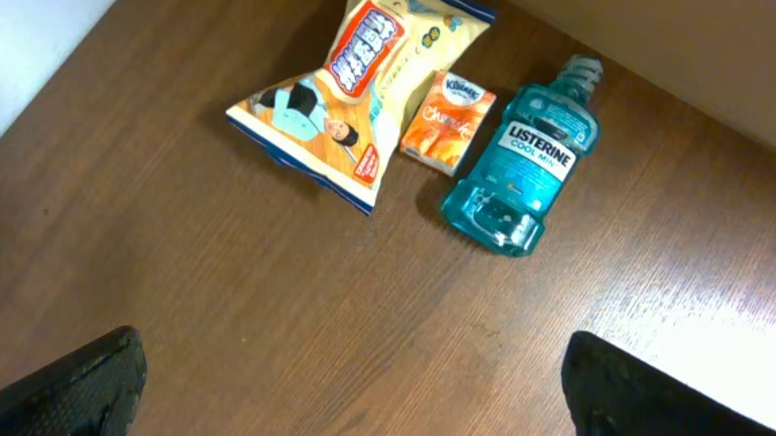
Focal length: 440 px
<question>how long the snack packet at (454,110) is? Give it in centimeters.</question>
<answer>7.8 cm</answer>
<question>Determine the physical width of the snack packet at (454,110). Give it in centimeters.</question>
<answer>4.9 cm</answer>
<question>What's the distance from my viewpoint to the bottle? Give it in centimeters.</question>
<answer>34.2 cm</answer>
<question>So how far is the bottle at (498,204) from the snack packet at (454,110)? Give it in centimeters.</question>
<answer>8.6 cm</answer>
